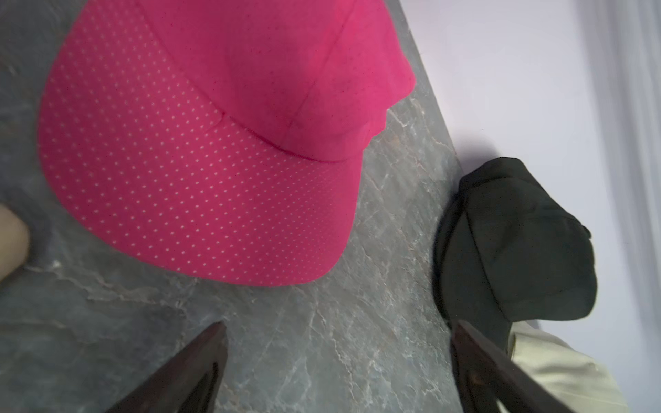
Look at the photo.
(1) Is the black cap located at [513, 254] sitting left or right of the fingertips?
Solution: Right.
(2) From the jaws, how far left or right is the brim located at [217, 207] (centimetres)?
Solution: 5.6 centimetres left.
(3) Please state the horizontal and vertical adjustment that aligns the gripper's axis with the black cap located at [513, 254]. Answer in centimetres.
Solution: 20.2 centimetres right, 7.8 centimetres down.
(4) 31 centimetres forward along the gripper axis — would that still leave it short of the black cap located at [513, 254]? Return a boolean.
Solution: False
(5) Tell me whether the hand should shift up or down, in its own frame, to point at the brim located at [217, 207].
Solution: Up.
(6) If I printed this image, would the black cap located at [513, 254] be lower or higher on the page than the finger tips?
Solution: Higher.
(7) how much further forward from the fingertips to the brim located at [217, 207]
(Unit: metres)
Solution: About 0.037 metres.
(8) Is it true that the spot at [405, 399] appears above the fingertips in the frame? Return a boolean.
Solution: False.
